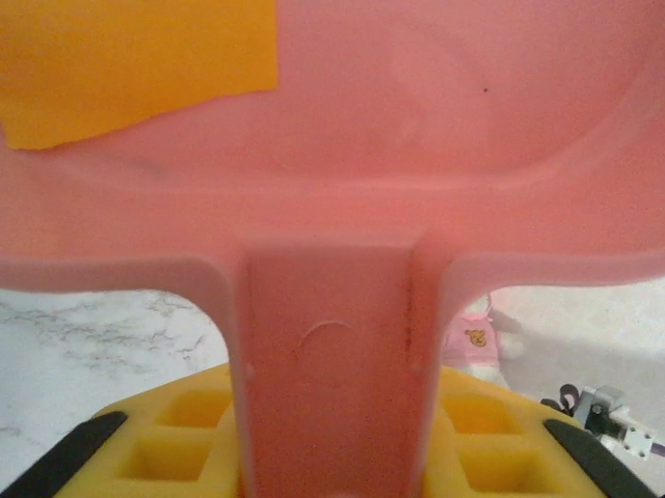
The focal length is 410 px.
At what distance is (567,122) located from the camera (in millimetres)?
72

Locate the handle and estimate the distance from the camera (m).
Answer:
(333, 416), 0.055 m

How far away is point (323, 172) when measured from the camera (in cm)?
7.3

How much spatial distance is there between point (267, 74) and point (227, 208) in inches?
0.98

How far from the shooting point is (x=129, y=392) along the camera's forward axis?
0.340m

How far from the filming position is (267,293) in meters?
0.052

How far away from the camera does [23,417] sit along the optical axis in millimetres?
284

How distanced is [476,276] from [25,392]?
35.1cm

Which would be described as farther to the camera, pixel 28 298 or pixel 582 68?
pixel 28 298

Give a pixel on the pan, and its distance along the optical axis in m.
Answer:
(436, 115), 0.071 m

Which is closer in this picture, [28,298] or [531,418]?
[531,418]

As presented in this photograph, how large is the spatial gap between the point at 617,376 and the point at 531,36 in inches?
29.96

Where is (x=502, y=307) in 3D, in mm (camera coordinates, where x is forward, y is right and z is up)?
(770, 326, -115)

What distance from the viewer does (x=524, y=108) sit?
0.071 meters

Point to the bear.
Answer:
(478,332)

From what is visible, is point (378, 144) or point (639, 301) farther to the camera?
point (639, 301)

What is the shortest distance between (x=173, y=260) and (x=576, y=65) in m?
0.073

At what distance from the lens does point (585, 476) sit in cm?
5.3

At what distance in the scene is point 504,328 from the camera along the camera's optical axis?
30.16 inches

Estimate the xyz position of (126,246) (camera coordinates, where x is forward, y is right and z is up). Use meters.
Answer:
(0.052, -0.026, 0.000)
